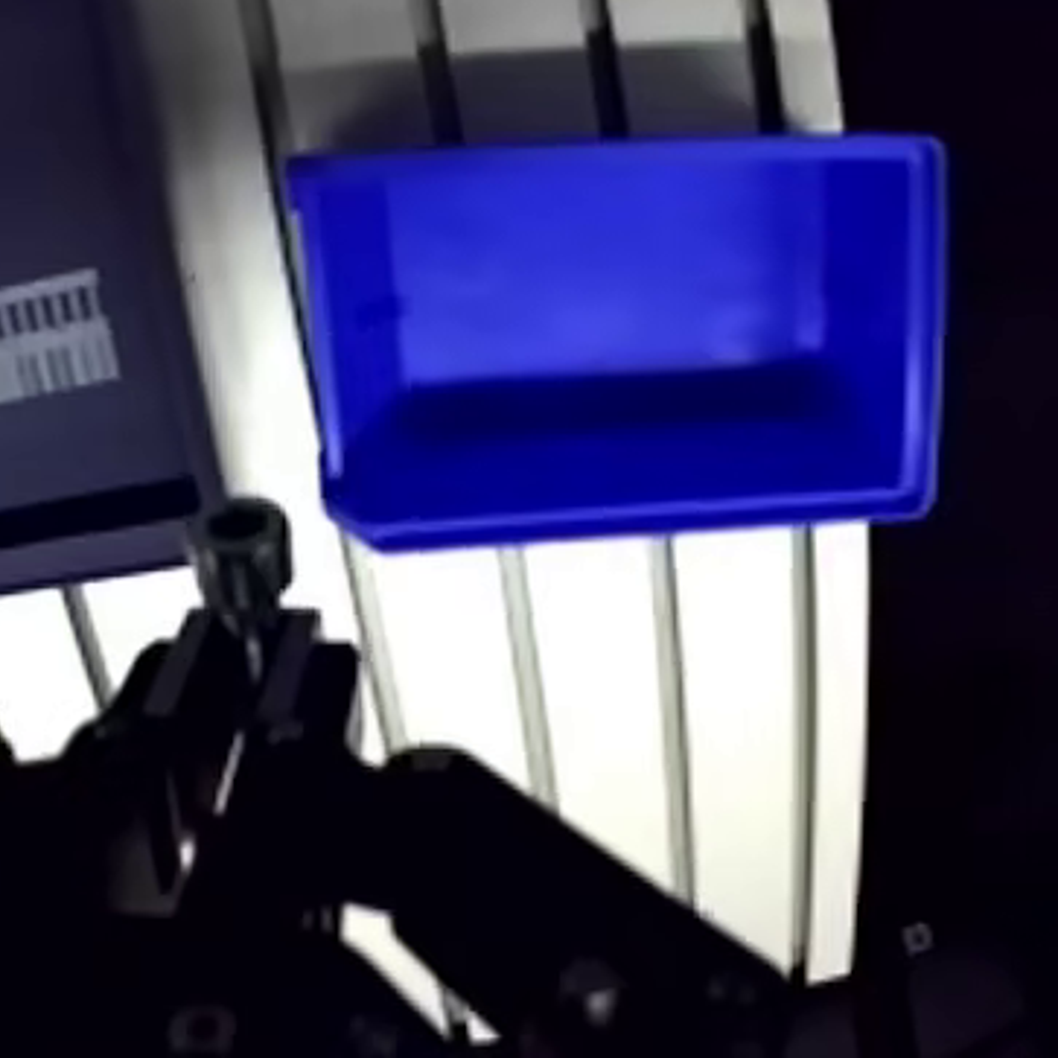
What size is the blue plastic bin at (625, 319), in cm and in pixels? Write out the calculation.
Physical span ≈ 17.3 cm
Edge pixels: (309, 355), (941, 325)
Span in the image = √((941 - 309)² + (355 - 325)²) = 633 px
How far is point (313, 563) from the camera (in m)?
0.37
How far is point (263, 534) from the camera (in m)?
0.16
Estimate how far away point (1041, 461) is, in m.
1.38
